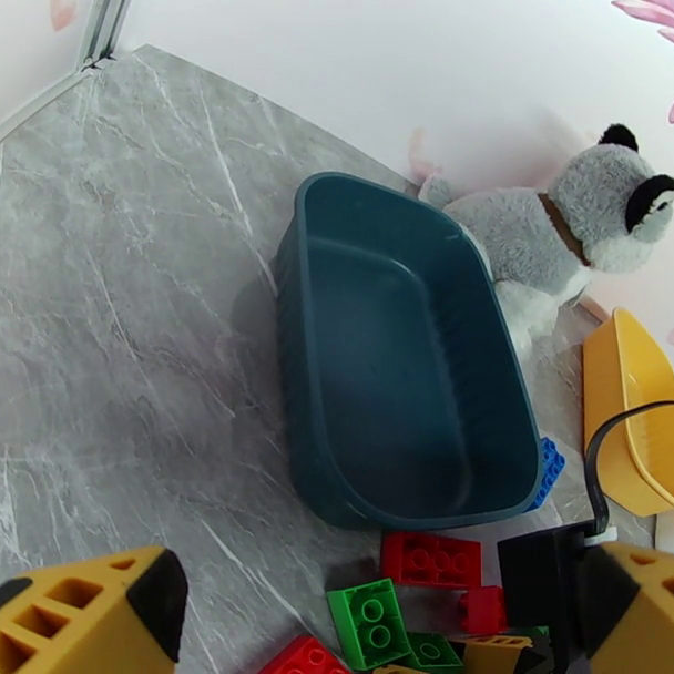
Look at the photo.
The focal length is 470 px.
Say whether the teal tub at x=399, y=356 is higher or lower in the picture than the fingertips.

higher

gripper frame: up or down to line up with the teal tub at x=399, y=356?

down

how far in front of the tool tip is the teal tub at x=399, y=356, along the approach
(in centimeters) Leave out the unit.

25.1

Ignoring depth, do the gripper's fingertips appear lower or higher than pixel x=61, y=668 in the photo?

higher

